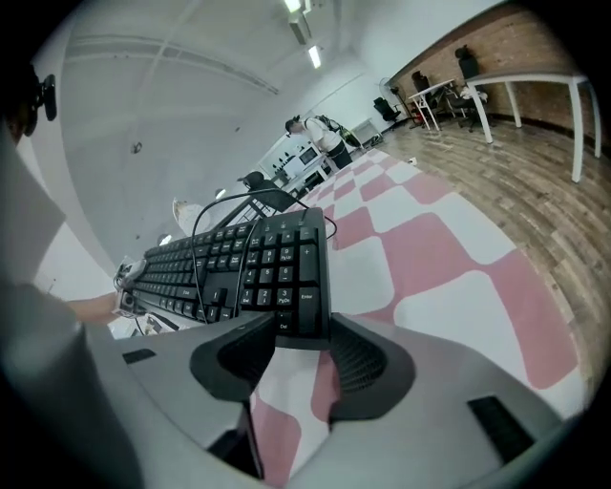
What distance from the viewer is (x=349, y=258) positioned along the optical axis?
17.4cm

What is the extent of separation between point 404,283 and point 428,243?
0.151 ft

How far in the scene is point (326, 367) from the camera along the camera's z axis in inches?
3.80

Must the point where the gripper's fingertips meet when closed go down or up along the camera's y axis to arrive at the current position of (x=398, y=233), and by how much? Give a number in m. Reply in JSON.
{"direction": "up", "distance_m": 0.063}

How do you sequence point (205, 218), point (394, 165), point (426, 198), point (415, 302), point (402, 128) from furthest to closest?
point (402, 128)
point (205, 218)
point (394, 165)
point (426, 198)
point (415, 302)

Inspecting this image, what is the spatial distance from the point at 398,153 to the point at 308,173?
1935 millimetres

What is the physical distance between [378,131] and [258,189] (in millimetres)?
5447

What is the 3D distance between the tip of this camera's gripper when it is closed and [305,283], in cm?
2.3

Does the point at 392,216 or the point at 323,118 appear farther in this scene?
the point at 323,118

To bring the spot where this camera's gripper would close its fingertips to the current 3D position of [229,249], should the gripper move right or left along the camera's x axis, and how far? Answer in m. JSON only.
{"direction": "left", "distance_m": 0.079}

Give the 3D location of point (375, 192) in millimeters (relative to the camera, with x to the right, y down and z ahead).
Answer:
(129, -90, 241)

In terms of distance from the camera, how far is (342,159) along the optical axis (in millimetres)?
2178

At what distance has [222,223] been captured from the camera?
1.404 meters

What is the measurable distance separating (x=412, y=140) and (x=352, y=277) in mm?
3553

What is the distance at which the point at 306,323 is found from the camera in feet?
0.341

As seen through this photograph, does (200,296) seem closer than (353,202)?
Yes

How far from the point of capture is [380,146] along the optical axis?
3.281 m

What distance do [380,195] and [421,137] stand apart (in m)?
3.403

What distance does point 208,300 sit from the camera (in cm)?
12.8

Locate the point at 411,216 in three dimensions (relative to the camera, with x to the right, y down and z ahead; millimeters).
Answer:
(126, -30, 146)

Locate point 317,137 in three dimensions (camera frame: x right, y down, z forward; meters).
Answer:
(0.201, -1.638, 1.965)

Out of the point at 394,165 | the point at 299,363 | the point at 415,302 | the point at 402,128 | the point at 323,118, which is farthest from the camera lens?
the point at 402,128

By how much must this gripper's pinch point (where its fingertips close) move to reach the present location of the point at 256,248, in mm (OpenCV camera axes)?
(-43, -46, 40)

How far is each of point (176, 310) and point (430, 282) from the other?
25.3cm

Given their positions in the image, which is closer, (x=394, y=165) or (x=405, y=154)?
(x=394, y=165)

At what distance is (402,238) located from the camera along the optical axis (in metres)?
0.137

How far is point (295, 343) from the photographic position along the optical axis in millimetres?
97
